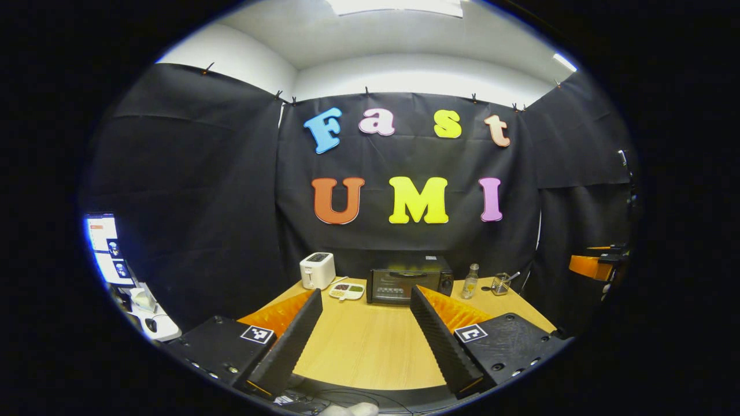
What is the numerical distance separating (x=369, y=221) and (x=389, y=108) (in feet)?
2.684

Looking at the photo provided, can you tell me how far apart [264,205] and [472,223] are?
1206 mm

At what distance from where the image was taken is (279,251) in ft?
3.407

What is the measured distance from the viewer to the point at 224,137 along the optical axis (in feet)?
2.139

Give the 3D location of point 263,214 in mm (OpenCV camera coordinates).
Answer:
(-598, 14, 941)

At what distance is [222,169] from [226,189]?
0.120m

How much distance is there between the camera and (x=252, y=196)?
0.868 m

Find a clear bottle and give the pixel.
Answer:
[470, 281]

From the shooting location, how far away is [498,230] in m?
0.917

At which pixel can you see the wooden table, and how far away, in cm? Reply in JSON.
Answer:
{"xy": [370, 346], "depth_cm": 41.6}

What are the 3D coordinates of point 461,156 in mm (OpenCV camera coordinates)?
(559, -380, 963)

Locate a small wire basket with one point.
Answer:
(500,283)

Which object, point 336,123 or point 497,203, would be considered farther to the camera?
point 336,123

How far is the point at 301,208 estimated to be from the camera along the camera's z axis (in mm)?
1037

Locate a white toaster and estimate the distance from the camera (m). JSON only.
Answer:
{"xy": [317, 270], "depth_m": 0.771}

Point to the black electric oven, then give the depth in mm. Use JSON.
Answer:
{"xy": [410, 279], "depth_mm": 635}

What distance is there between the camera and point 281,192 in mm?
1026

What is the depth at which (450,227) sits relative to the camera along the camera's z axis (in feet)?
3.174

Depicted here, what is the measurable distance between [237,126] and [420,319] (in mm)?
1142

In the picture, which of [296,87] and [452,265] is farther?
[296,87]

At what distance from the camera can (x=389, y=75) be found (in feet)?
3.296
